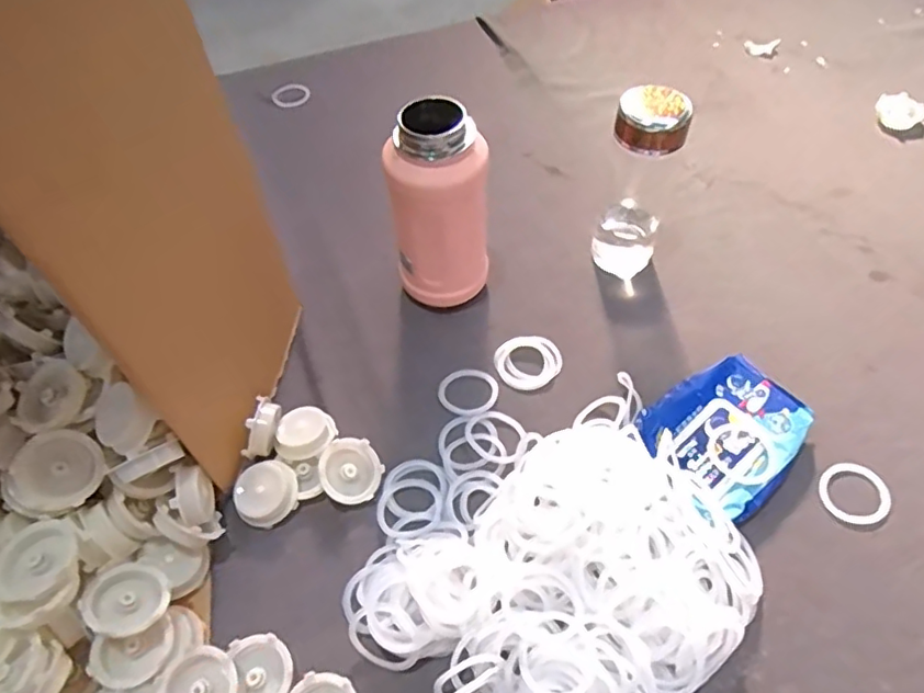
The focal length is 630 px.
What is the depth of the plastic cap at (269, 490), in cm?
56.4
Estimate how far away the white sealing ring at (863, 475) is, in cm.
55.8
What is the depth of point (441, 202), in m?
0.594
